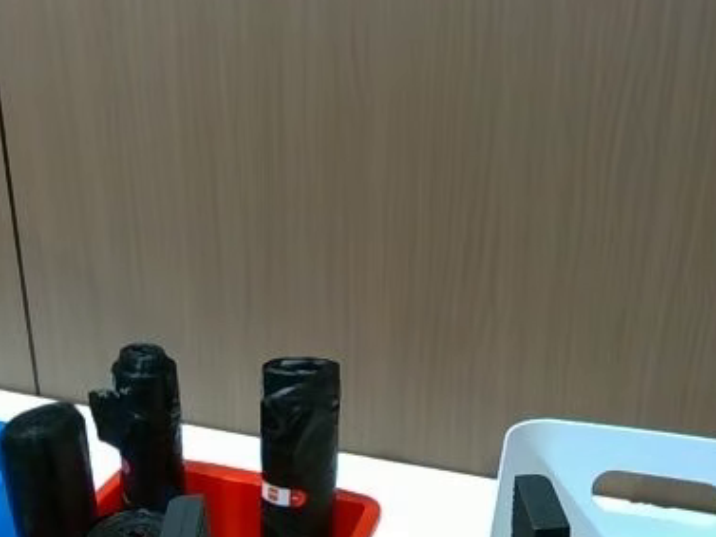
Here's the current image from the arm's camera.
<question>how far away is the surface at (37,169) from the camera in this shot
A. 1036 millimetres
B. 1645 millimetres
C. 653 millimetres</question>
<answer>C.</answer>
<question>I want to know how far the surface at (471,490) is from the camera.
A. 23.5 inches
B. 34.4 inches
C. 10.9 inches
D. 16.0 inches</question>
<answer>A.</answer>
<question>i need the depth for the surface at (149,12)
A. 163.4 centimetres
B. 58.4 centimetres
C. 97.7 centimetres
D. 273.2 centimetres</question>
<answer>B.</answer>
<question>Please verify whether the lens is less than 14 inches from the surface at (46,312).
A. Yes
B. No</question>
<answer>B.</answer>
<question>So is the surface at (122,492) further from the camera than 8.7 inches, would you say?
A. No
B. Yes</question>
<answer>B.</answer>
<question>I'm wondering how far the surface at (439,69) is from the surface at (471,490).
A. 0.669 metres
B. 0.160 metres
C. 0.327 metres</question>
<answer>C.</answer>
